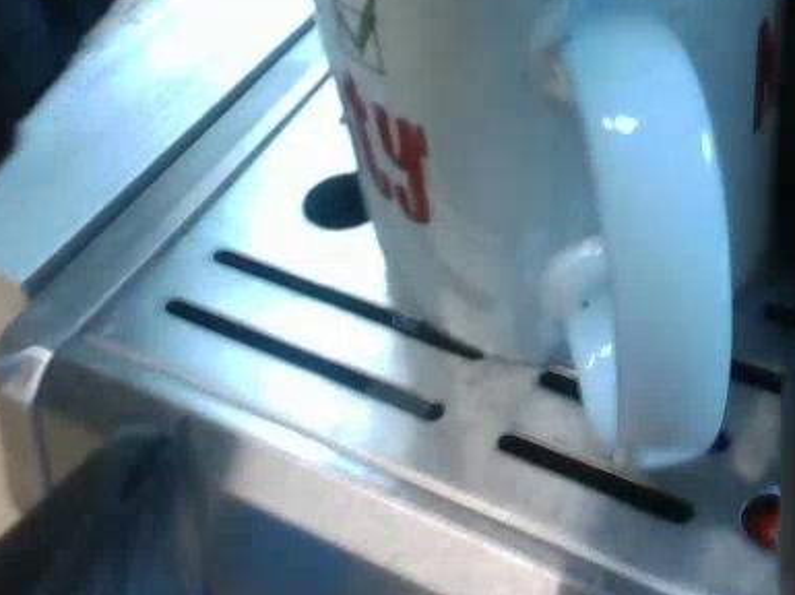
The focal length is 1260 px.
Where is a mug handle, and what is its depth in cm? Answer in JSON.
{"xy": [637, 296], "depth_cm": 16.0}
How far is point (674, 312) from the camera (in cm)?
16.1
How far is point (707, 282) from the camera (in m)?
0.160
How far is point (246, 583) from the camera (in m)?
0.243
